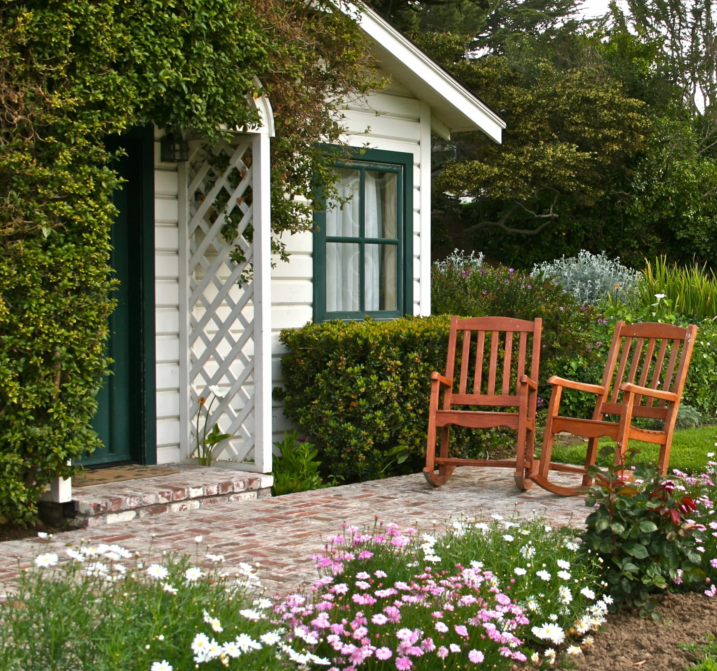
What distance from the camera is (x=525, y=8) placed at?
25.8 metres

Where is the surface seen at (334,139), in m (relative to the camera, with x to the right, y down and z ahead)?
(-0.20, -1.57, 7.21)

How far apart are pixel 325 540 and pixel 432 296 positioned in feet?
19.8

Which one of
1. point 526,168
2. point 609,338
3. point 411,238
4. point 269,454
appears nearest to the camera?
point 269,454

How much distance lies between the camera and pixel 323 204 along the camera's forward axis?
7340 millimetres

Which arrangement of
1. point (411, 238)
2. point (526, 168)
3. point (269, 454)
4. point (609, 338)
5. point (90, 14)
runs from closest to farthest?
point (90, 14)
point (269, 454)
point (411, 238)
point (609, 338)
point (526, 168)

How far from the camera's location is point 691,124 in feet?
70.6

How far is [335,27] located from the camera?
6879 millimetres

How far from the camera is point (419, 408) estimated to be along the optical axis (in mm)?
7055

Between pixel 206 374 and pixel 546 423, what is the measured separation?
8.07ft

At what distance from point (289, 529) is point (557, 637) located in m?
2.25

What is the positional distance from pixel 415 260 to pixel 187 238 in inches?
102

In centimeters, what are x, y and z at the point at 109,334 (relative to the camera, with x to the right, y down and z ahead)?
(-175, -1, 631)

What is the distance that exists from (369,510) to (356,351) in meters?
1.56

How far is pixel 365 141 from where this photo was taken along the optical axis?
7.93 m

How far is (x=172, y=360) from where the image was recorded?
6605 mm

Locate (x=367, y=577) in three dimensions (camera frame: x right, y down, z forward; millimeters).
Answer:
(32, 840, 3113)

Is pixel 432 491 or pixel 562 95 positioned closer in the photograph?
pixel 432 491

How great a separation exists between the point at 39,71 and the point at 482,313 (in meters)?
5.88

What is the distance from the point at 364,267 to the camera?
806cm

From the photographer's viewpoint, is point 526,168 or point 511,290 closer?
point 511,290

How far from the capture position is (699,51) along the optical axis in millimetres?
25500

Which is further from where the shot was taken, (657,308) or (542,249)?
(542,249)
